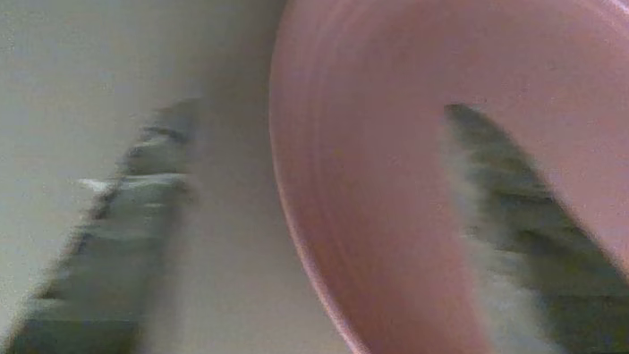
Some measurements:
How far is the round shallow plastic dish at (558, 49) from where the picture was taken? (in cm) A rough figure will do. About 22 cm
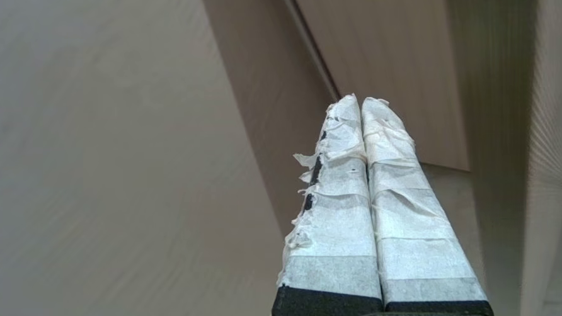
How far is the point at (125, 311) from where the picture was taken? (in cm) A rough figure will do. About 55 cm
